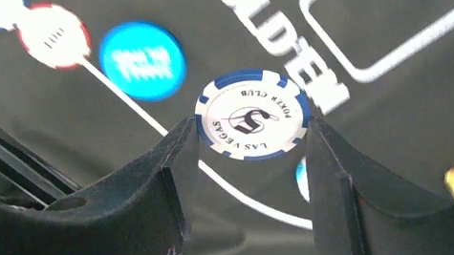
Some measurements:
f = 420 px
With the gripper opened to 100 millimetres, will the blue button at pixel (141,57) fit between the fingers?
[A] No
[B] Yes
[B]
